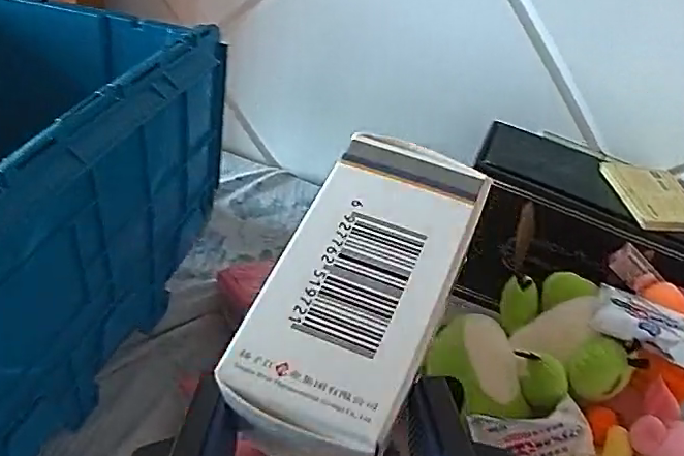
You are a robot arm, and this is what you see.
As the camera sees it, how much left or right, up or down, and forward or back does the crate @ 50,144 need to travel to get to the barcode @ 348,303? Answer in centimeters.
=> 17.0 to the right; 6.6 down; 25.7 back
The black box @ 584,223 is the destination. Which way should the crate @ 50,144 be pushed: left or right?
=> right
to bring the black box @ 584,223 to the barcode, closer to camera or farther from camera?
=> closer
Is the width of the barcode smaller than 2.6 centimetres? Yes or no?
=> Yes
